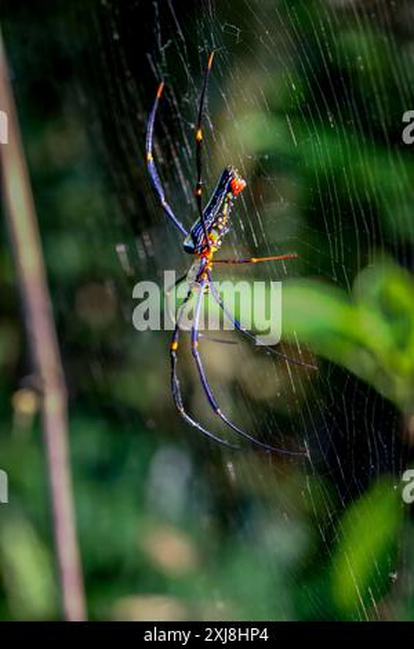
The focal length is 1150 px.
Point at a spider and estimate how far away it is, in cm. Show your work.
Position in the image: (204, 264)
Opposite edges: (210, 54), (227, 446)
Size in the image = sqrt((227 - 210)**2 + (446 - 54)**2) = 392 px
Physical size ~ 14.0 cm
Distance from the camera = focal length * physical size / size in the image = 1150 * 14.0 / 392 = 41.1 cm
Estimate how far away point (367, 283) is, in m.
0.411
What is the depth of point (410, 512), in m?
0.420
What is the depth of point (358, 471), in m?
0.403
